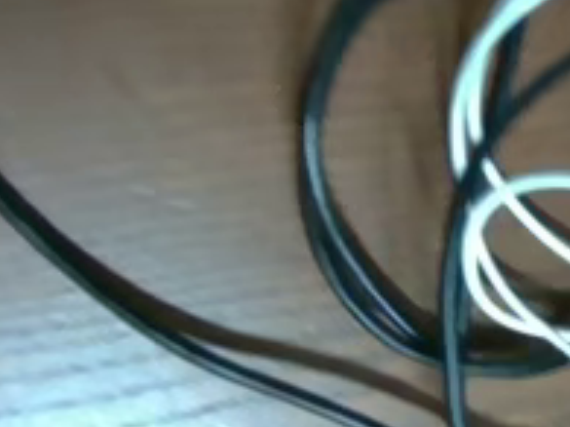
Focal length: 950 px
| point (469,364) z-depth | 24.1 cm. |
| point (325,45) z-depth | 22.7 cm. |
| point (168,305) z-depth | 23.3 cm. |
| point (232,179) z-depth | 23.2 cm. |
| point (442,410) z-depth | 25.1 cm. |
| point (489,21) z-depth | 22.6 cm. |
